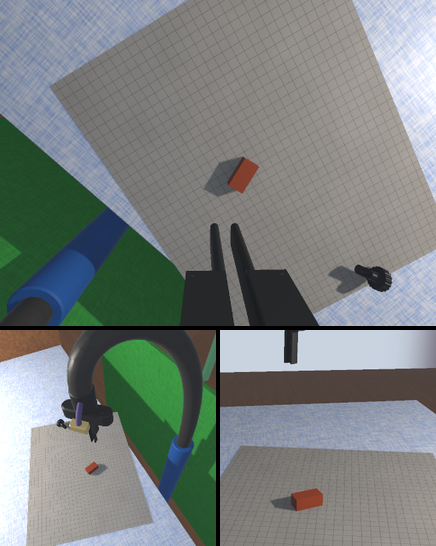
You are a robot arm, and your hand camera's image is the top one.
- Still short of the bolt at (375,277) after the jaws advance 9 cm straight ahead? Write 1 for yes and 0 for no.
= 1
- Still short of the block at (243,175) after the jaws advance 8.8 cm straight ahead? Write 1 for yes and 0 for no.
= 1
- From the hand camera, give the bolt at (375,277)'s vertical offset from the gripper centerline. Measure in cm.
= 18.0 down
